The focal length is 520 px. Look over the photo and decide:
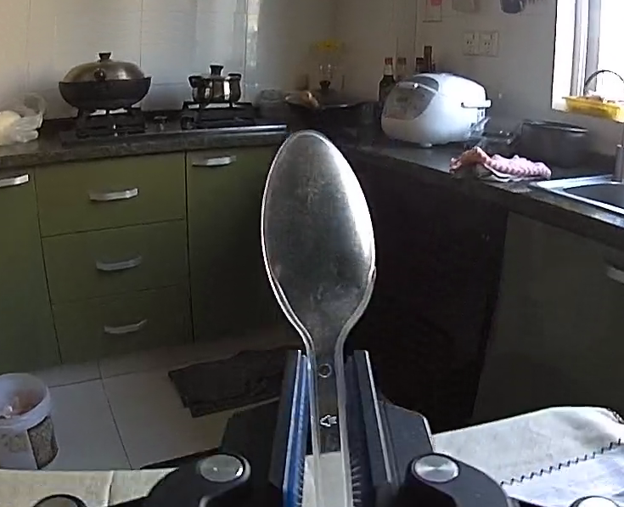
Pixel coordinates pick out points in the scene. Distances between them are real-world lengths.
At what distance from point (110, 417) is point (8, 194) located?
0.747m

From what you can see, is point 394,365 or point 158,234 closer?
point 394,365

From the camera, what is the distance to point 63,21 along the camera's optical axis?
1.698 m

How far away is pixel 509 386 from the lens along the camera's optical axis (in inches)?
42.39

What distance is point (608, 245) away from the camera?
0.813 metres

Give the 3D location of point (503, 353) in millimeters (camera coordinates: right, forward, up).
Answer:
(420, 1085, -222)

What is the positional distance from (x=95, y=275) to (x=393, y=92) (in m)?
1.096

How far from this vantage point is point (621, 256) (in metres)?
0.790

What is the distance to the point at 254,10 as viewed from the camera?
2.063 metres

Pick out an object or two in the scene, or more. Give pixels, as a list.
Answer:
- clear plastic spoon (319, 238)

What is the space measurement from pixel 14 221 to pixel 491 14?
1.682 metres

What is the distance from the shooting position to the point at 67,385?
63.92 inches

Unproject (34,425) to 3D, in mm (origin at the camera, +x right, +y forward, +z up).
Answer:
(-730, 1185, -453)

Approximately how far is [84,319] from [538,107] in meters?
1.613

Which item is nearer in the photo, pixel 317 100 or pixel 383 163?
pixel 383 163

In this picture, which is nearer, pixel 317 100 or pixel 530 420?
pixel 530 420

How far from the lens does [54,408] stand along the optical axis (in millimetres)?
1496

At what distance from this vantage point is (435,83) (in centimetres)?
144.7
